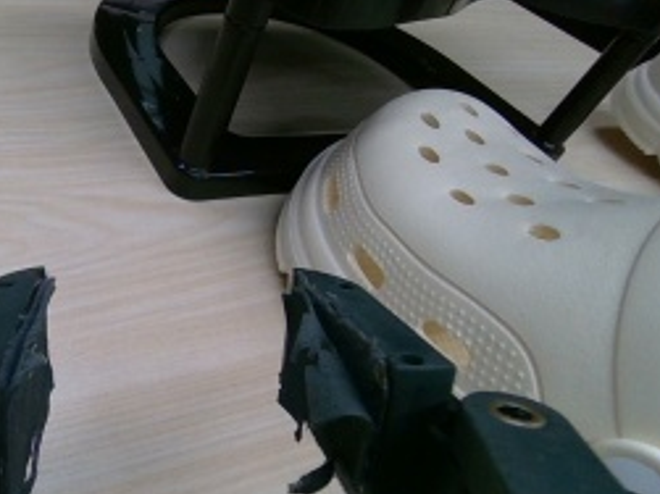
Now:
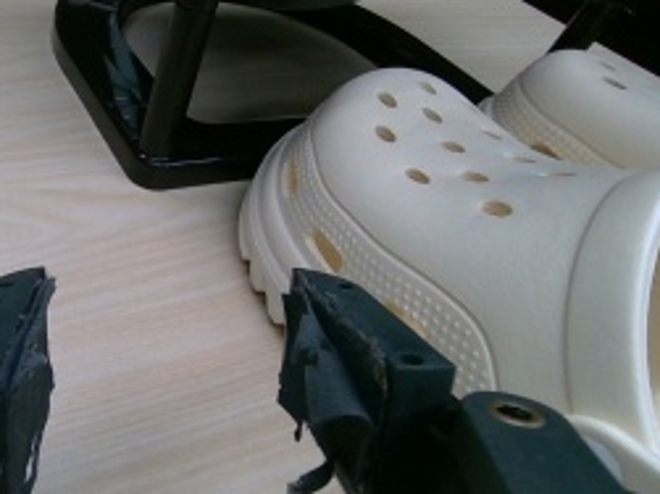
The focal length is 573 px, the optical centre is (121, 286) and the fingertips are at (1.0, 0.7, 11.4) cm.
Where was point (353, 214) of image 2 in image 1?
[396, 232]
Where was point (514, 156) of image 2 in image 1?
[558, 181]
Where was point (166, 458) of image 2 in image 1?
[206, 465]
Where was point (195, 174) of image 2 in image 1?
[234, 186]
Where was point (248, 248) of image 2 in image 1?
[285, 260]
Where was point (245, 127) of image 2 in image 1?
[286, 141]
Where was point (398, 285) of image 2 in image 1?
[442, 303]
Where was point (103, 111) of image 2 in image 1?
[142, 120]
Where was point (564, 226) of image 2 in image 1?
[614, 252]
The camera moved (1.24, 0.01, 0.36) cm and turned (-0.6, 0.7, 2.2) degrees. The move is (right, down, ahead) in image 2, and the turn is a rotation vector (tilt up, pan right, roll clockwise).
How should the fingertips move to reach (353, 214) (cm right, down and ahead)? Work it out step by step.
Same point in image 1: (396, 232)
Lens distortion: small
Corrected for the turn = (396, 232) rotated by (0.6, -0.7, -2.2) degrees = (385, 216)
Parallax in x = 385 - 353 = 32 px
Pixels from centre = 385 - 121 = 264 px
Depth = (focal length · move right - pixels from centre · move ahead) / parallax = (573 · 1.24 - 264 · 0.36) / 32 = (710.52 - 95.04) / 32 = 615.48 / 32 = 19.2 cm
Right of the camera = (x - centre x) · depth / focal length = (353 - 121) · 19.2 / 573 = 7.8 cm
Down from the camera = (y - centre y) · depth / focal length = (214 - 286) · 19.2 / 573 = -2.4 cm
Offset = (right, down, depth) - fingertips = (7.8, -2.4, 19.2) - (1.0, 0.7, 11.4) = (6.8, -3.1, 7.8) cm
Would the fingertips close on that exact spot? no
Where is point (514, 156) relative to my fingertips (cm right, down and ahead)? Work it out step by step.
Same point in image 1: (558, 181)
Lens distortion: small
Corrected for the turn = (558, 181) rotated by (0.6, -0.7, -2.2) degrees = (544, 159)
Parallax in x = 544 - 514 = 30 px
Pixels from centre = 544 - 121 = 423 px
Depth = (focal length · move right - pixels from centre · move ahead) / parallax = (573 · 1.24 - 423 · 0.36) / 30 = (710.52 - 152.28) / 30 = 558.24 / 30 = 18.6 cm
Right of the camera ≈ 12.9 cm
Down from the camera ≈ -4.3 cm
Offset = (right, down, depth) - fingertips = (12.9, -4.3, 18.6) - (1.0, 0.7, 11.4) = (11.9, -5.0, 7.2) cm
Would the fingertips close on that exact spot? no
